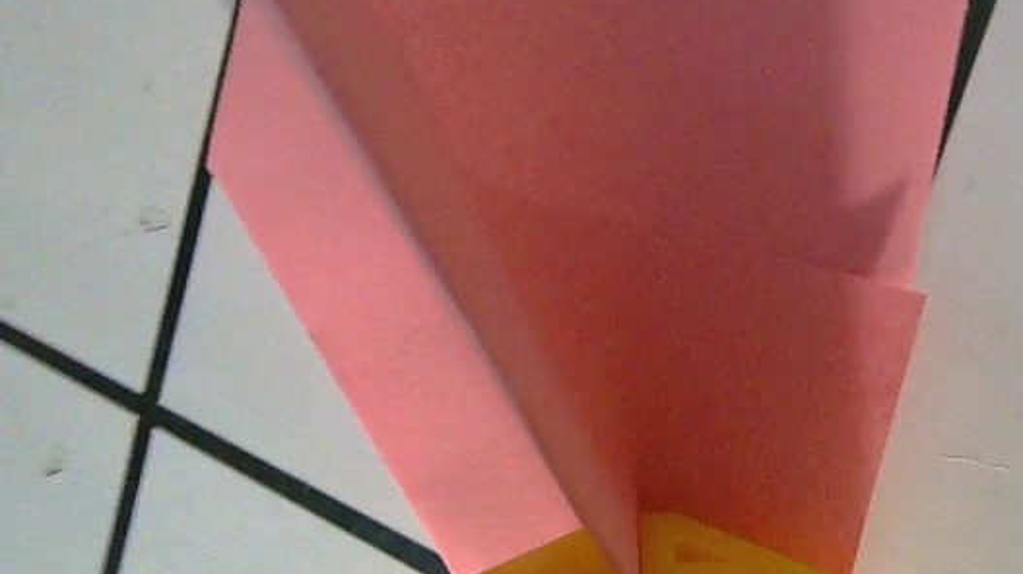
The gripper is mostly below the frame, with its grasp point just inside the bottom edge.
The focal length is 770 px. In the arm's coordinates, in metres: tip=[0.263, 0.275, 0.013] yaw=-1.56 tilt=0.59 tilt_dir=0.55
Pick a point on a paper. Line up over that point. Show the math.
Paper: at (610, 35)
Spot straight below the gripper: (645, 550)
Error right in the image: about -0.001 m
Error up in the image: about 0.063 m
Image right, in the arm's axes = (cos(yaw), sin(yaw)) = (cos(-1.56), sin(-1.56)) = (0.011, -1.000)
Image up, in the arm's axes = (-sin(yaw), cos(yaw)) = (1.000, 0.011)
Move = error right * image right + error up * image up = -0.001 * (0.011, -1.000) + 0.063 * (1.000, 0.011) = (0.063, 0.002) m
Goal = tip + move = (0.263, 0.275) + (0.063, 0.002) = (0.326, 0.277) m
Length of the move = sqrt(0.063^2 + 0.002^2) = 0.063 m
Lined up before moving (within 0.02 m)? 0.063 >= 0.02, so no
